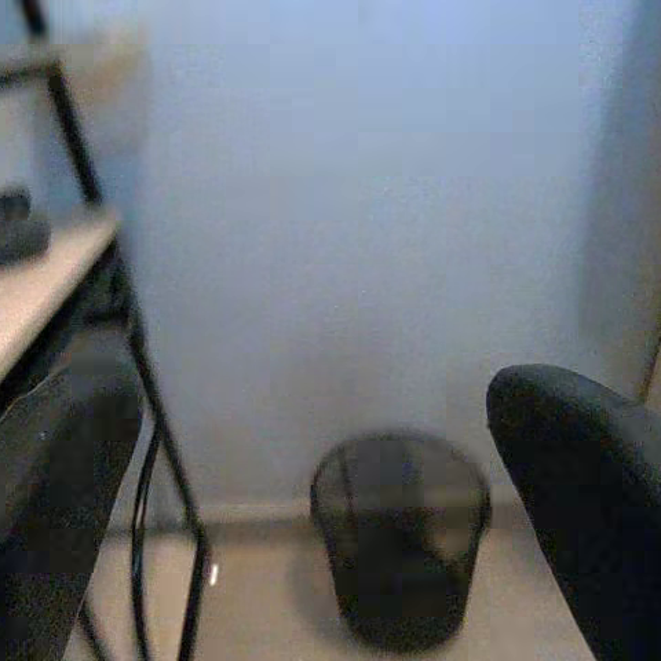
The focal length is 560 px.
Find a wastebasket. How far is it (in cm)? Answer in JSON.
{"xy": [401, 551], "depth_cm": 92.2}
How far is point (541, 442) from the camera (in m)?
0.087
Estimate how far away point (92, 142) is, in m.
0.642
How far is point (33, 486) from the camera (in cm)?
6.3
